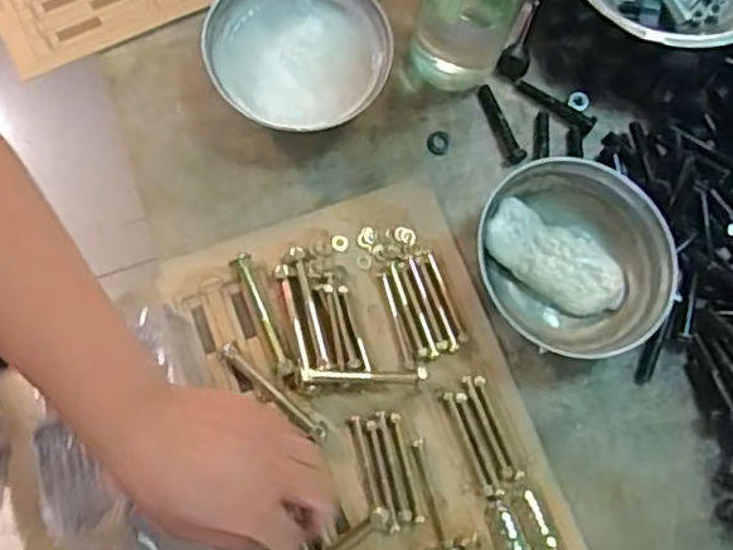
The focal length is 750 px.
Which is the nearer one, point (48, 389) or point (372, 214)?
point (48, 389)

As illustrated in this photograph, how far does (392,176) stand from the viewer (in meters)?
0.60

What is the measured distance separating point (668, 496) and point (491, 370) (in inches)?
6.39

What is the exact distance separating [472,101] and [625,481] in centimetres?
32.8

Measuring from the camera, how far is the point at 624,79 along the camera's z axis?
0.66 metres

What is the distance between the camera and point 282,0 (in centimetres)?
61.5

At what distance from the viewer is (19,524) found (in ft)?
1.68

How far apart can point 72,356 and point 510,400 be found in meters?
0.33

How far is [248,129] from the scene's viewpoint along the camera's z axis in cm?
61.5

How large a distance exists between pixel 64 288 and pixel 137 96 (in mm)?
293

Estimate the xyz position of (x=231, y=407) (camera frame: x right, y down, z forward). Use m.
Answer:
(-0.081, 0.078, 0.445)

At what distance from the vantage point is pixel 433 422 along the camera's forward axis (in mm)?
559

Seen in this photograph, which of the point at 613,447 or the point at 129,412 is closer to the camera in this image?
the point at 129,412

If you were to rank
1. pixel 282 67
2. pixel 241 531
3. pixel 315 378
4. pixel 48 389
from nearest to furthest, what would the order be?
pixel 48 389, pixel 241 531, pixel 315 378, pixel 282 67

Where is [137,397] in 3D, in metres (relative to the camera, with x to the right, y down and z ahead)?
(-0.123, 0.065, 0.400)

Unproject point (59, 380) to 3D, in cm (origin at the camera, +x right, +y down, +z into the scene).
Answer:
(-15.7, 5.4, 37.8)

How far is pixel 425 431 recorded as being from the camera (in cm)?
55.6

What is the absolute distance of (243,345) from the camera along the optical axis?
1.844ft

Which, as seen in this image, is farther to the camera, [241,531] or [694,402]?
[694,402]

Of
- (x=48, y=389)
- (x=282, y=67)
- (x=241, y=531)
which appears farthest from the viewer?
(x=282, y=67)

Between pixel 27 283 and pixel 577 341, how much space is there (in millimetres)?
395

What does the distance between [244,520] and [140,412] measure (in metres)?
0.09

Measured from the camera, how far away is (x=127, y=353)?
1.289 ft
